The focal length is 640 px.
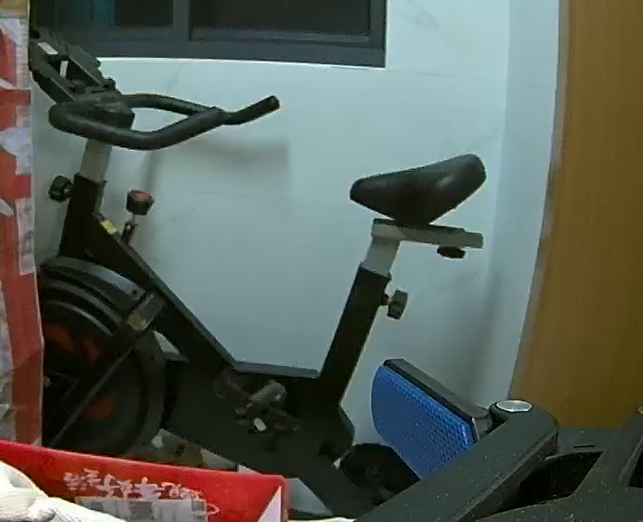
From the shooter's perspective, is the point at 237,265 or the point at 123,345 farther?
the point at 237,265

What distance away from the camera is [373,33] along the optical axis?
146.0cm

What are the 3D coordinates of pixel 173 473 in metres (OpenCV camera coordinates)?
(-0.133, 0.204, 0.584)

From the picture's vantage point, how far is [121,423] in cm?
136.8

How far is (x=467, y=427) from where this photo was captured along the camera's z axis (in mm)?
104

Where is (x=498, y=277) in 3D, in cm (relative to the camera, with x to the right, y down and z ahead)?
(37.6, 3.9, 133.5)

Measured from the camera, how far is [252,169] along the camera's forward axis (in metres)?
1.48

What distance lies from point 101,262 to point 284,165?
1.527ft

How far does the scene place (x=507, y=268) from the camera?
4.154ft

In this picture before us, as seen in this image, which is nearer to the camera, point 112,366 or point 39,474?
point 39,474

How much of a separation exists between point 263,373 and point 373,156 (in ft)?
1.75

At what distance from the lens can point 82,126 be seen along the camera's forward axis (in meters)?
0.97

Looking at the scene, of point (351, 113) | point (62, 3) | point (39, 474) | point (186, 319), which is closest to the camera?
point (39, 474)

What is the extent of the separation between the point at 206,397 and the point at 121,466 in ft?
2.51

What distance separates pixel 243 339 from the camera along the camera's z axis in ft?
5.13

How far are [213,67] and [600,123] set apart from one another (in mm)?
955

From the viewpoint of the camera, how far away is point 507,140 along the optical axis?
132.7 cm
